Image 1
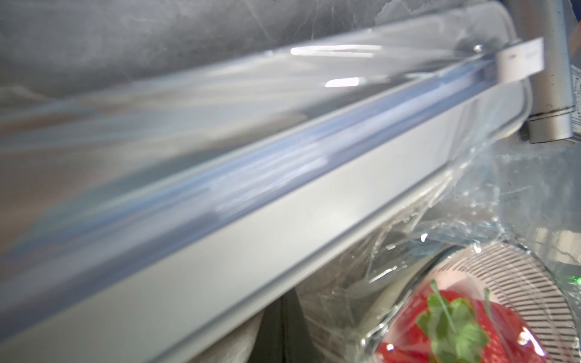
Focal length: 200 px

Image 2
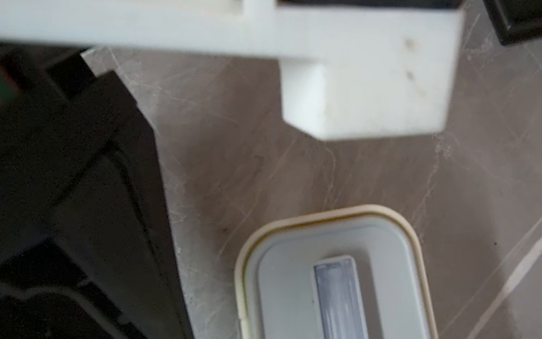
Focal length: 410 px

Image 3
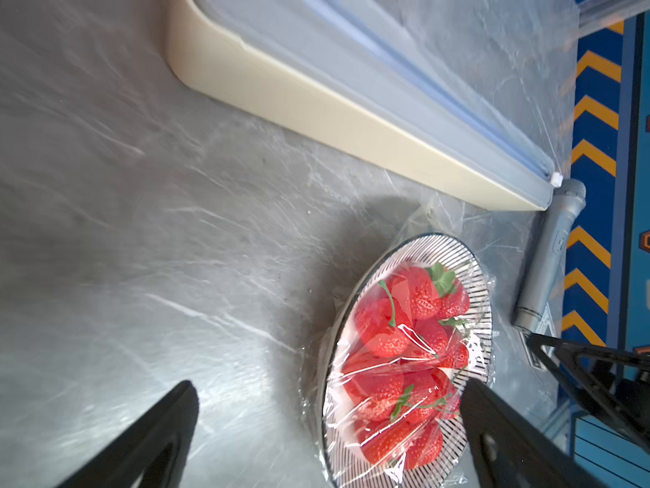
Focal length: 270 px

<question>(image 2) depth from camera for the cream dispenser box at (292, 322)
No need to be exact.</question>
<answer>119 mm.</answer>
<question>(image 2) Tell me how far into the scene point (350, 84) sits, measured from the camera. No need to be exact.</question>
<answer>66 mm.</answer>
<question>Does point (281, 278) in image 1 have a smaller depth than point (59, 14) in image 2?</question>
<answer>No.</answer>
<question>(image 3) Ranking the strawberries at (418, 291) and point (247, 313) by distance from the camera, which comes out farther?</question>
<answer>The strawberries at (418, 291).</answer>
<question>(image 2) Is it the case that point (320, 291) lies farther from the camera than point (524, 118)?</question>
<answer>No.</answer>
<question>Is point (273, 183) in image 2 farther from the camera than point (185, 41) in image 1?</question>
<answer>Yes.</answer>
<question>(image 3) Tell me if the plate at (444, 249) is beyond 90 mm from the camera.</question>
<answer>Yes.</answer>
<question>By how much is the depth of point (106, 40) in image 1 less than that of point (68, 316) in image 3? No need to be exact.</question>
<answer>39 mm.</answer>
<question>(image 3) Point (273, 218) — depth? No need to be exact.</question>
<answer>176 mm.</answer>
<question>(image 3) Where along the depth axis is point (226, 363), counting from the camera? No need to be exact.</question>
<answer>165 mm.</answer>
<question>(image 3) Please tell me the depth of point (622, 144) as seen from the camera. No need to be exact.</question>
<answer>495 mm.</answer>
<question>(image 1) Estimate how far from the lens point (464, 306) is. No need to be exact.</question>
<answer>107 mm.</answer>
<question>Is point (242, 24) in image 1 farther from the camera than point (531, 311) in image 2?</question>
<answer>No.</answer>
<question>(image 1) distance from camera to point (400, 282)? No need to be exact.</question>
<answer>103 mm.</answer>
